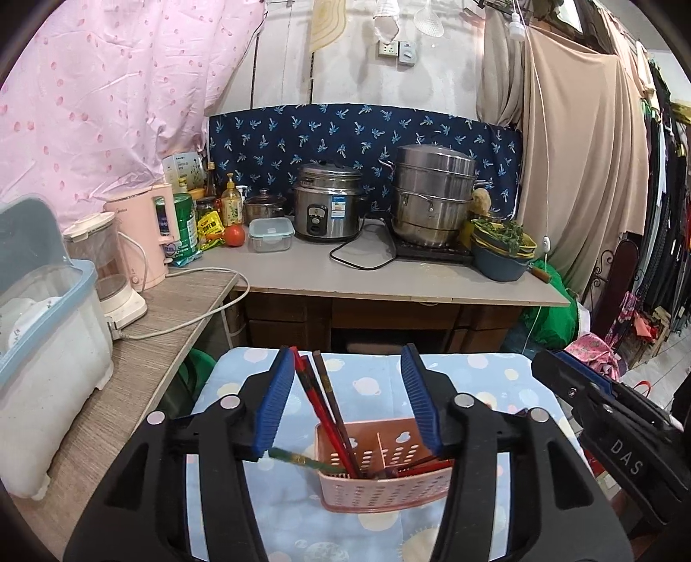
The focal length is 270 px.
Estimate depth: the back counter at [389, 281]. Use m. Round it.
Approximately 0.71 meters.

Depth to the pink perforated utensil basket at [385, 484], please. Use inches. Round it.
Approximately 7 inches.

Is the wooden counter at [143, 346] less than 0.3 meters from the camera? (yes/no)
No.

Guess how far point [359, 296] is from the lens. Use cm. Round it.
Approximately 65 centimeters.

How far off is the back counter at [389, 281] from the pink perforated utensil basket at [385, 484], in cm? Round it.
Approximately 57 centimeters.

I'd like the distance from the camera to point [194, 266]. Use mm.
Approximately 719 millimeters.

